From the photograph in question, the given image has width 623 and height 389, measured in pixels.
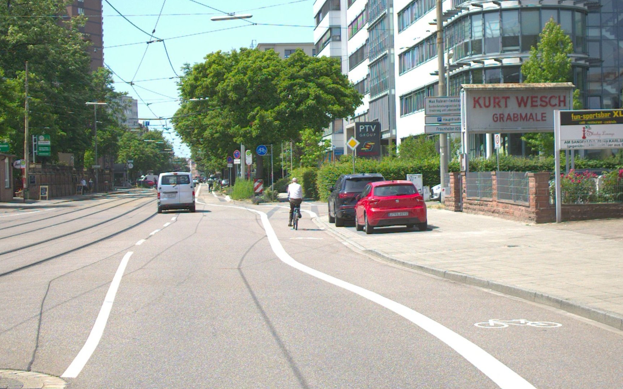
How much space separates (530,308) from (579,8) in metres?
55.9

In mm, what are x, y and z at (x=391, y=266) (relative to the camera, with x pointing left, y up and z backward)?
(-1340, -1189, -20753)

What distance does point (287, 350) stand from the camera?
10.6 metres

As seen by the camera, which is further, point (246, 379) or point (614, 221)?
point (614, 221)

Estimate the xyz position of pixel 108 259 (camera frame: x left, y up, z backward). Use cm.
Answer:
(367, -117, -2244)

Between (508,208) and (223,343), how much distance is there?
27.1 m

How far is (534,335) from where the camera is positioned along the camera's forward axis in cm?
1161

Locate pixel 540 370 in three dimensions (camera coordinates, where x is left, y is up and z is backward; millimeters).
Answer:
(-1775, -1361, -9656)

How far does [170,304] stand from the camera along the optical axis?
48.1 feet

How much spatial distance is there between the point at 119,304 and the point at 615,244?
1085 cm

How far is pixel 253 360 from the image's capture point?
10.0 m

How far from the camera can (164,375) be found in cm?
929

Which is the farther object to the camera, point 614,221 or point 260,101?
point 260,101

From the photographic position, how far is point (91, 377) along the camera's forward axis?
9.18 metres

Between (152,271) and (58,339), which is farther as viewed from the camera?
(152,271)

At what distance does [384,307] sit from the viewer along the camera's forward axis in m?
14.3

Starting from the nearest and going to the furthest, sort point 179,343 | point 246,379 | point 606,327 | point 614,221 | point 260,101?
point 246,379 < point 179,343 < point 606,327 < point 614,221 < point 260,101

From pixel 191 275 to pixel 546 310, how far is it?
6.42 m

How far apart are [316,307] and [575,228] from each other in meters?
14.2

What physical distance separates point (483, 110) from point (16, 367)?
1495 inches

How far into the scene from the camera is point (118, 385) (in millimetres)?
8783

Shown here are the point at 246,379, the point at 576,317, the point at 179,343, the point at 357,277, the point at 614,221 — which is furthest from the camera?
the point at 614,221

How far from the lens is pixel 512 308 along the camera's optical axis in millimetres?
14165
